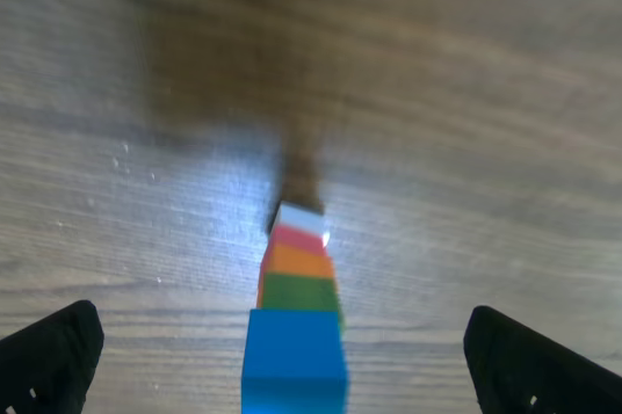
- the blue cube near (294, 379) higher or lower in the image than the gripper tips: lower
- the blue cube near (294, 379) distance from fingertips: 1.4 cm
